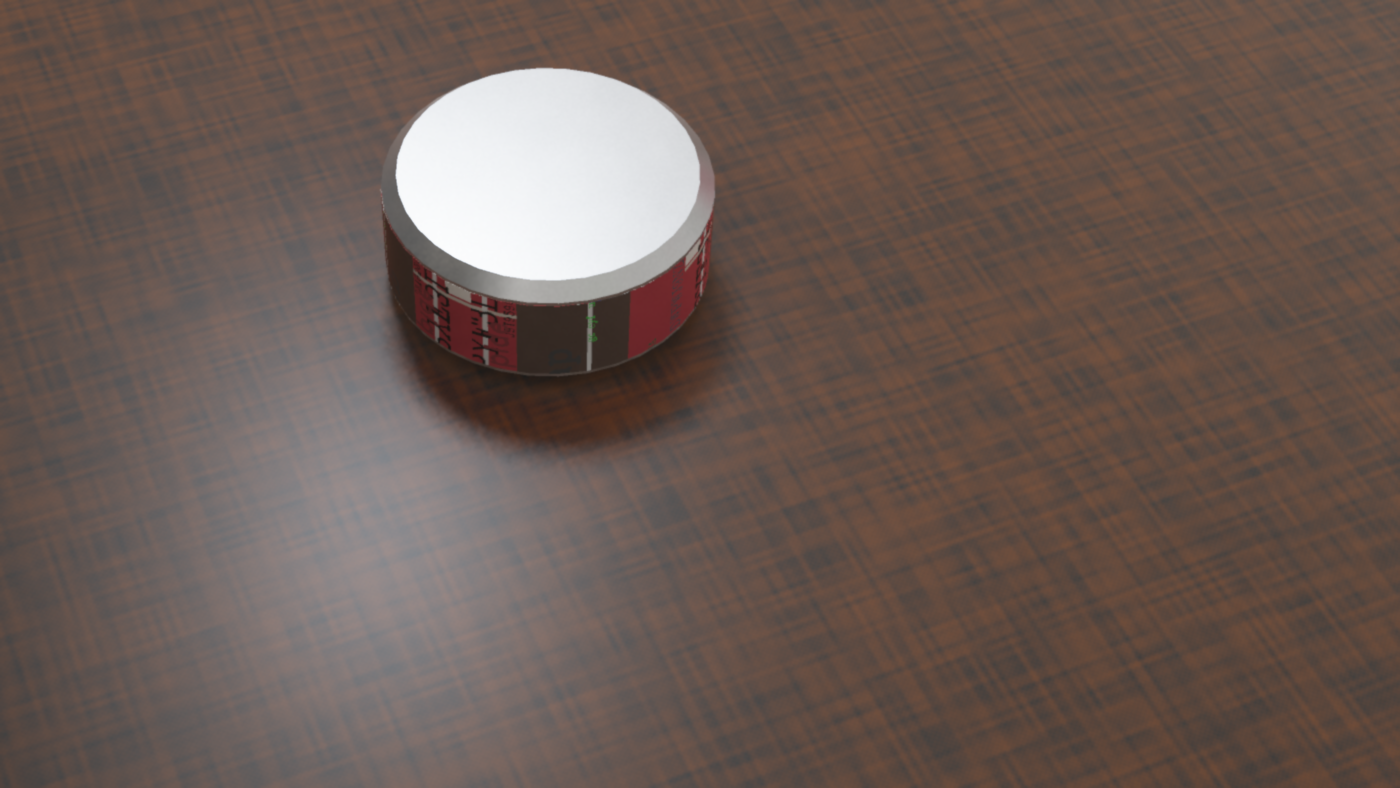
Q1. Please determine how far apart the can at [547, 221] and the spot at pixel [818, 344] are.
[a] 0.142 m
[b] 0.255 m
[c] 0.044 m
[d] 0.079 m
A1. [d]

Q2. What's the 3D distance the spot at pixel [478, 163] to the spot at pixel [520, 0]?
[a] 0.111 m
[b] 0.189 m
A2. [a]

Q3. In the actual world, the spot at pixel [511, 207] is how far from the spot at pixel [283, 754]?
[a] 0.151 m
[b] 0.697 m
[c] 0.251 m
[d] 0.418 m
A3. [a]

Q4. From the viewpoint of this shot, is the spot at pixel [603, 79] under 0.3 m away?
[a] No
[b] Yes
A4. [a]

